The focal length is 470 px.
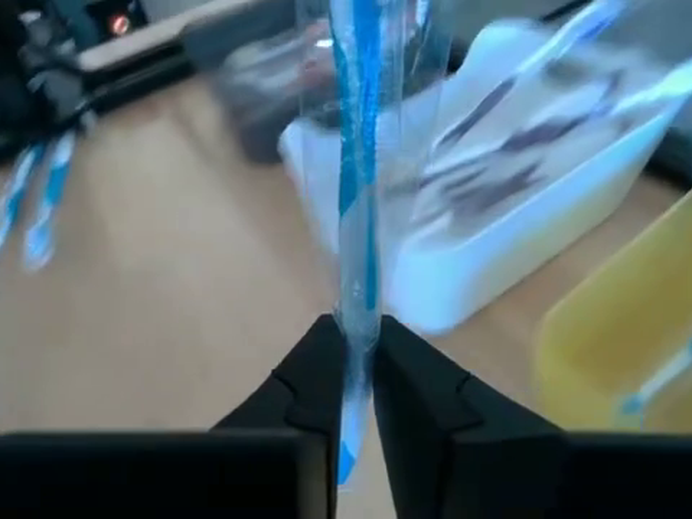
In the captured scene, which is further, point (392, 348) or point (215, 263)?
point (215, 263)

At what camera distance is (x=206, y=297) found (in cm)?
30.6

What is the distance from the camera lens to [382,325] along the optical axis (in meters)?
0.100

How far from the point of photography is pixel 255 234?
340mm

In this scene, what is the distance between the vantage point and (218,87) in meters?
0.380

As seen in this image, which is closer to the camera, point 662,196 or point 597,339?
point 597,339

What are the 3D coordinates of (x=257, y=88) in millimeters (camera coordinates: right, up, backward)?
(-68, 131, -354)

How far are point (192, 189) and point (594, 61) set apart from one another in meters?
0.300

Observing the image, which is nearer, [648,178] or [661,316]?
[661,316]

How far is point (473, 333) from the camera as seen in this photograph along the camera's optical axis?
0.268 m

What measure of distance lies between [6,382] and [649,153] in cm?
40.3

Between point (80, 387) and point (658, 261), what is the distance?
0.322 meters

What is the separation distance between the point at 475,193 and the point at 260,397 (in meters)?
0.254

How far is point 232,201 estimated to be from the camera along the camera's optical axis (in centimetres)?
36.6

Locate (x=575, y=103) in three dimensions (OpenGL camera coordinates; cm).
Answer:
(13.7, 9.4, -28.7)

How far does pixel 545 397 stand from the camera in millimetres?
208

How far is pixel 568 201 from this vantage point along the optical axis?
24.3 cm
